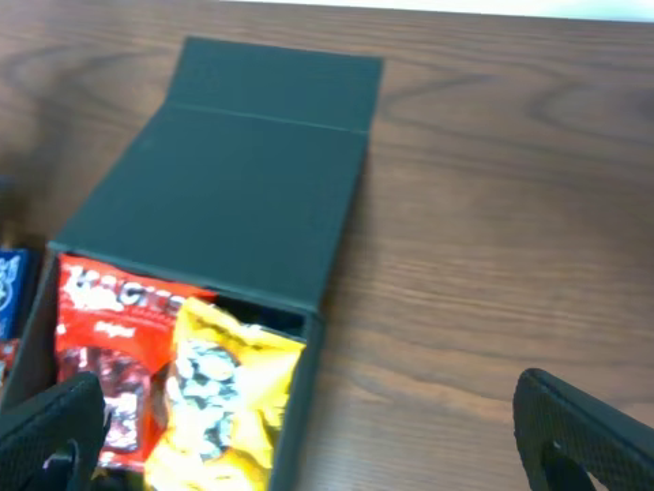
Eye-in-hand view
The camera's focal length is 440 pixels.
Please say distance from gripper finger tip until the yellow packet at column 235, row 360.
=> 19.4 cm
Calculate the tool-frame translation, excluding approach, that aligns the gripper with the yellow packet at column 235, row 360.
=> left 4.4 cm, down 11.3 cm
